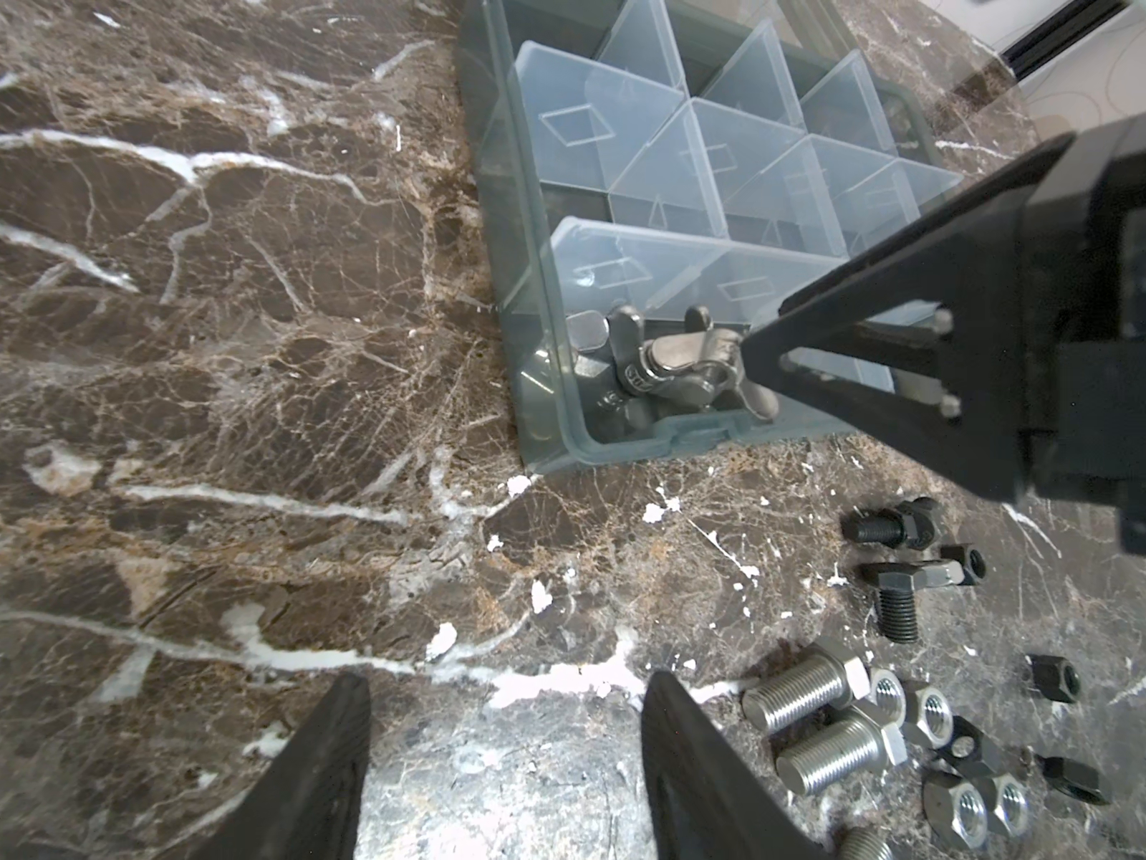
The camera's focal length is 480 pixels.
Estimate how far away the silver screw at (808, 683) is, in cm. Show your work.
Physical size ~ 5.3 cm
Edges: (746, 715), (860, 658)
Apparent size = sqrt((860 - 746)**2 + (715 - 658)**2) = 127 px
Distance = focal length * physical size / apparent size = 480 * 5.3 / 127 = 20.0 cm
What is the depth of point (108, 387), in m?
0.142
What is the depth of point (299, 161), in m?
0.184
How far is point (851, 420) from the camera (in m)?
0.149
